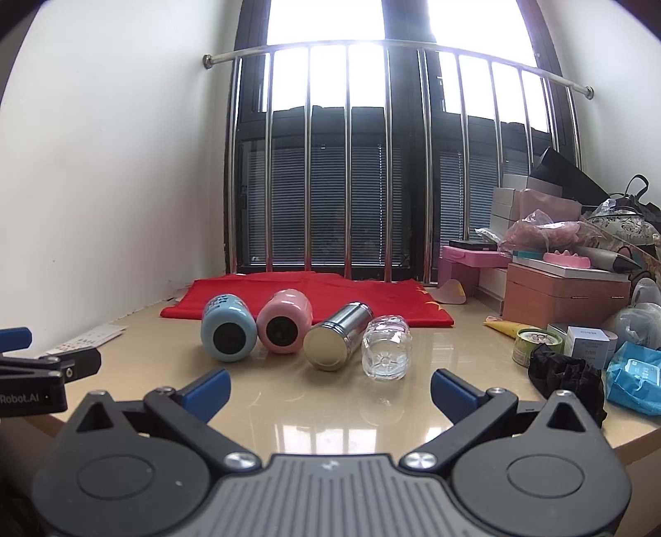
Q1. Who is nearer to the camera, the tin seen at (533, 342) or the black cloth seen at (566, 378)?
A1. black cloth

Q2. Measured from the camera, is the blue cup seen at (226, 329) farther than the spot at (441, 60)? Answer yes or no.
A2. no

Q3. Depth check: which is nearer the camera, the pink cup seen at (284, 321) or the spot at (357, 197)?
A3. pink cup seen at (284, 321)

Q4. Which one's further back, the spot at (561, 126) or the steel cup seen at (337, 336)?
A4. spot at (561, 126)

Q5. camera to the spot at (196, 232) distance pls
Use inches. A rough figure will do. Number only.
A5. 40

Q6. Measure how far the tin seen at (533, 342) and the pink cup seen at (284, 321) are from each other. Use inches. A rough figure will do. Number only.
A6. 15

